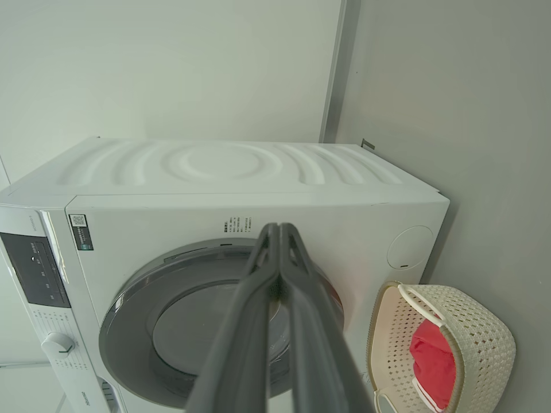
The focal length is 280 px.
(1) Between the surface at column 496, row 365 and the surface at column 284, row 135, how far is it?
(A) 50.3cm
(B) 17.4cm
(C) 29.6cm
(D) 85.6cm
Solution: D
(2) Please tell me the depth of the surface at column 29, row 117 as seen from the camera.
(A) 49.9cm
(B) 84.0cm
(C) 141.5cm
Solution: B
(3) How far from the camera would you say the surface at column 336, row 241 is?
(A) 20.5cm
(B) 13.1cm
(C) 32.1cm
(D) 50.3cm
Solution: D
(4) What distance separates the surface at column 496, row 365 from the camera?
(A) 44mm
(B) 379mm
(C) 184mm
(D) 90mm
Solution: B
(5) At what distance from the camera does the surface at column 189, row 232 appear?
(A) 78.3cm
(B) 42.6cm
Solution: B
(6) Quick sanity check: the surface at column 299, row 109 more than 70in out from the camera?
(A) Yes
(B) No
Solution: B
